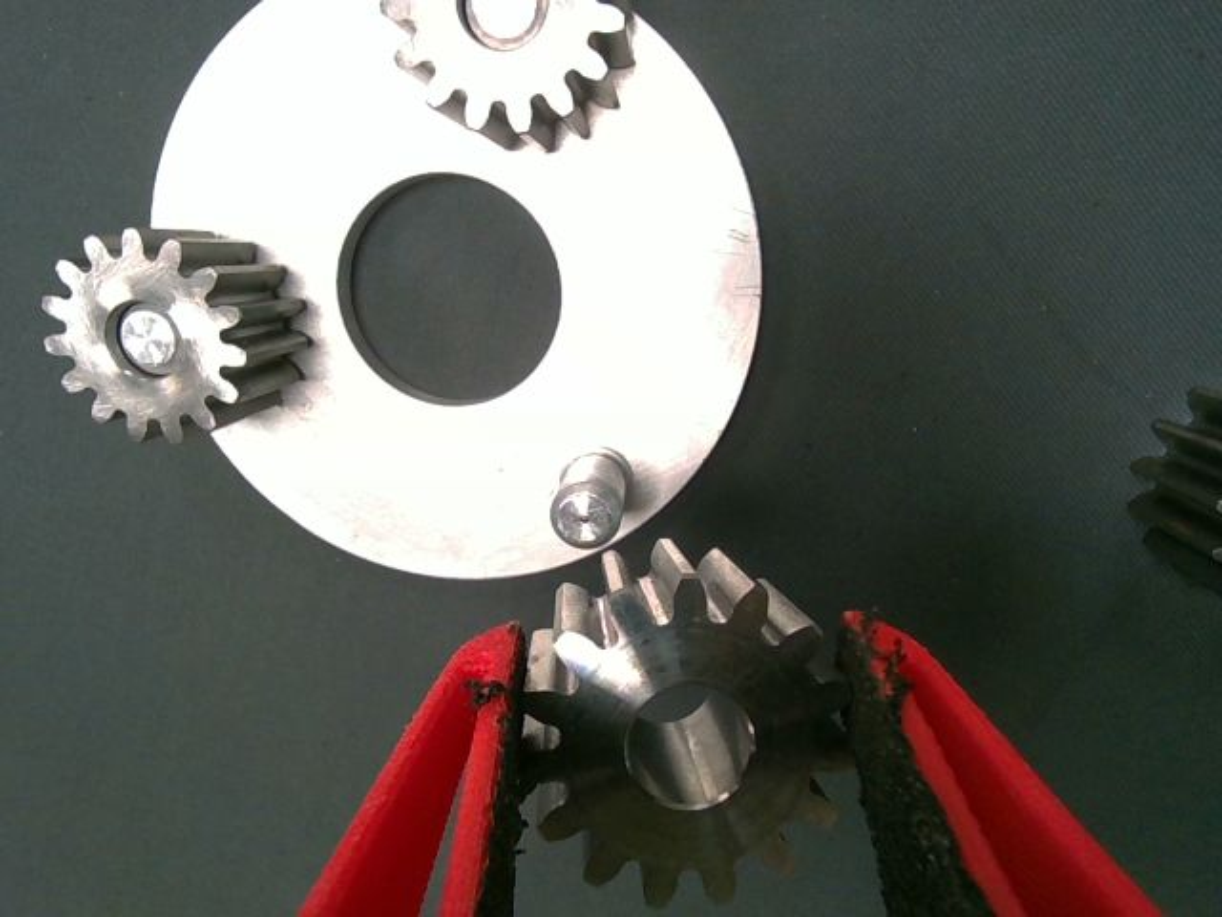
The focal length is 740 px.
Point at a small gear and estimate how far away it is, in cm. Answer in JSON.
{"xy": [176, 333], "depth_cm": 14.0}
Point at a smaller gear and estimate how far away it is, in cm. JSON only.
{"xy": [680, 725], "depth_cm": 9.5}
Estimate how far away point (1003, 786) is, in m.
0.067
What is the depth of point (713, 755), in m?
0.091
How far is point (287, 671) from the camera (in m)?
0.194
